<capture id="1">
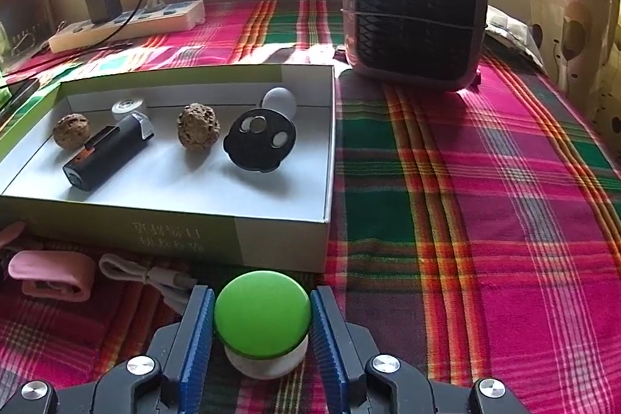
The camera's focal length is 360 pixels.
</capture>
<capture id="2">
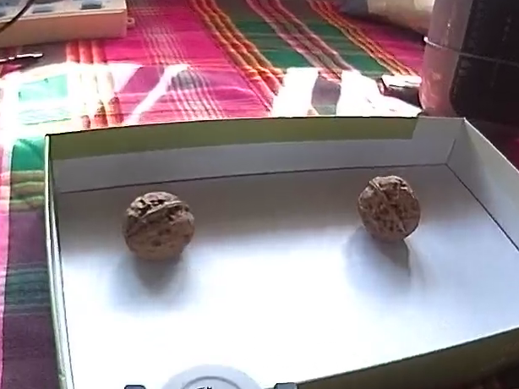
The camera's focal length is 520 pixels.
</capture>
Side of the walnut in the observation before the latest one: left.
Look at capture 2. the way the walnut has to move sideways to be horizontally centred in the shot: right.
